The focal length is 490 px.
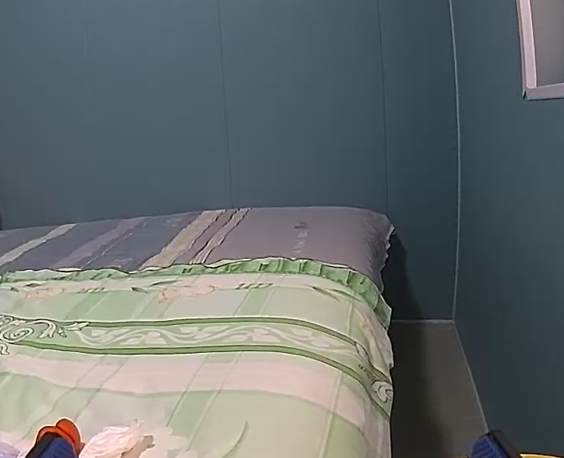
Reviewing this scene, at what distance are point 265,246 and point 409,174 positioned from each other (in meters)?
0.746

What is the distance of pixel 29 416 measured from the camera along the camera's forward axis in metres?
0.519

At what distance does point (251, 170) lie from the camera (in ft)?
6.228

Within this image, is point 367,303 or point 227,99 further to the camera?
point 227,99

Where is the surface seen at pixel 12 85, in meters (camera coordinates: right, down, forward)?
(-1.254, -0.716, 1.998)

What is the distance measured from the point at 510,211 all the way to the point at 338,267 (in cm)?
44.2

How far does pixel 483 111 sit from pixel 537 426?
0.892 m

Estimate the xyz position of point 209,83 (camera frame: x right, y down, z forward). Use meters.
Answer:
(-0.277, -0.575, 1.849)

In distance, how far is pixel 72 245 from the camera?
5.286 ft

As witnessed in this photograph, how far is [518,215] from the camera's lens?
1005 millimetres

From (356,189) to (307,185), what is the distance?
185 mm

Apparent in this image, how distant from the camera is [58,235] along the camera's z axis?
183.8 centimetres

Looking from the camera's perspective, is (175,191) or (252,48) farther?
(175,191)

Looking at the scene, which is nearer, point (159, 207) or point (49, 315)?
point (49, 315)

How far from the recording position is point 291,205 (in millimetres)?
1902

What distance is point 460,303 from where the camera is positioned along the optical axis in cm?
172.4

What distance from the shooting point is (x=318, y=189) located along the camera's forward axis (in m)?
1.869

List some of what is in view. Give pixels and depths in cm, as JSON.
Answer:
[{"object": "bed", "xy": [197, 352], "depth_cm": 64.0}]
